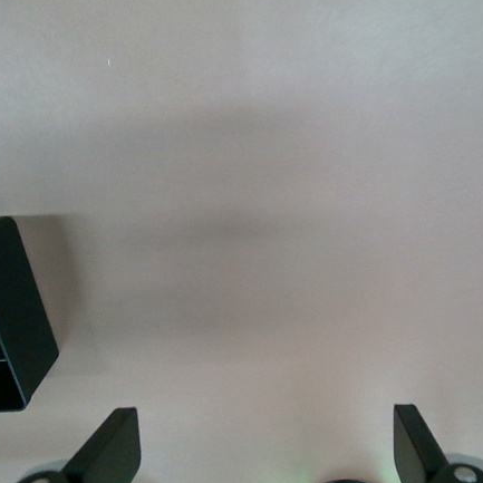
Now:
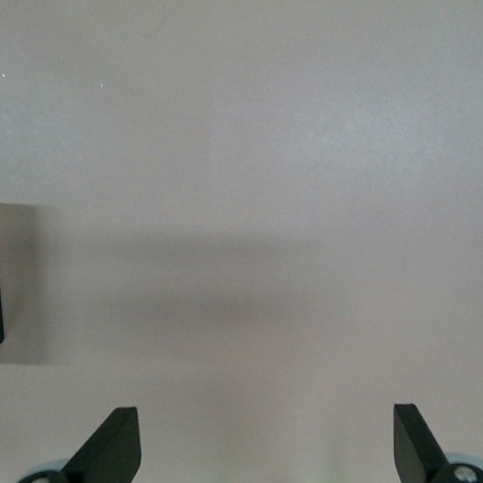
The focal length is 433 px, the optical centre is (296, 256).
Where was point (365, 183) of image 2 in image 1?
[439, 146]
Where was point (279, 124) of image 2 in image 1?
[330, 85]
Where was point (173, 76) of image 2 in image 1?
[192, 39]
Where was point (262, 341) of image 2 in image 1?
[331, 329]
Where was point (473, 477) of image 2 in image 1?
on the gripper
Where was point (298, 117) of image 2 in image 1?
[353, 73]
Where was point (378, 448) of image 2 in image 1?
[459, 419]
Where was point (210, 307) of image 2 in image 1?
[270, 300]
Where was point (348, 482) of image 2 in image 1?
hidden
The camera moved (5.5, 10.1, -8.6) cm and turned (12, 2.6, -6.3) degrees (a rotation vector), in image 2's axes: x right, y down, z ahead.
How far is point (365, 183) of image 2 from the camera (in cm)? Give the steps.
Same point in image 1: (439, 146)
Lens distortion: small
Without the rotation = (439, 146) rotated by (-12, -2.6, 6.3) degrees = (420, 254)
Parallax in y = 254 − 183 = 71 px
Pixels from centre = 254 − 256 = -2 px
Depth = (focal length × move down − pixels from centre × move ahead) / parallax = (433 × 10.1 − (-2) × (-8.6)) / 71 = (4373.3 − 17.2) / 71 = 4356.1 / 71 = 61.4 cm
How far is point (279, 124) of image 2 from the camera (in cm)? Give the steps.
Same point in image 1: (330, 85)
Lens distortion: small
Without the rotation = (330, 85) rotated by (-12, -2.6, 6.3) degrees = (322, 187)
Parallax in y = 187 − 124 = 63 px
Pixels from centre = 187 − 256 = -69 px
Depth = (focal length × move down − pixels from centre × move ahead) / parallax = (433 × 10.1 − (-69) × (-8.6)) / 63 = (4373.3 − 593.4) / 63 = 3779.9 / 63 = 60.0 cm
